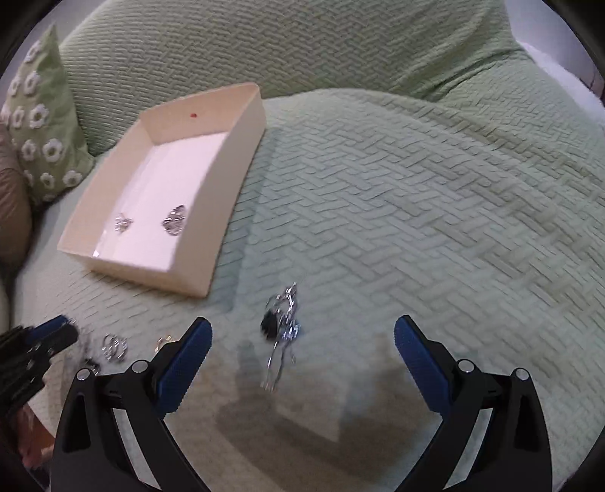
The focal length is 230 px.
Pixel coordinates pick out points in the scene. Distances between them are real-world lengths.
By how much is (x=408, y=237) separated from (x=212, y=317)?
13.9 centimetres

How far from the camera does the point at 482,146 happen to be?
0.152m

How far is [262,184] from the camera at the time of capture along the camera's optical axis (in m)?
0.186

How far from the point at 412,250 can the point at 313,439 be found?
130mm

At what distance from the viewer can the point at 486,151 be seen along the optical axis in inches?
5.75

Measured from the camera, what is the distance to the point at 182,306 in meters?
0.145

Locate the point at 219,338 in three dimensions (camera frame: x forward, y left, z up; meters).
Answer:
(0.133, 0.051, -0.055)

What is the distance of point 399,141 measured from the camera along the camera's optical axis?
17.5 cm

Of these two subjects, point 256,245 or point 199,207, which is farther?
point 256,245

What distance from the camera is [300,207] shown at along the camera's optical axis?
0.169 metres

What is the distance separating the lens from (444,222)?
137 mm

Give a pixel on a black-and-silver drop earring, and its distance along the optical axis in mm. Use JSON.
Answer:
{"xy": [282, 329], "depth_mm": 130}

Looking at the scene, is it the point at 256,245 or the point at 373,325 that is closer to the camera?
the point at 373,325

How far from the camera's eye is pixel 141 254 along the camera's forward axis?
170 mm

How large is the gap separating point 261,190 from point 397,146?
4.83 inches

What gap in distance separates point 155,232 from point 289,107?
0.206 metres

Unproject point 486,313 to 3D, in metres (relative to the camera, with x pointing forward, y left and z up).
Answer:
(0.106, -0.115, -0.039)
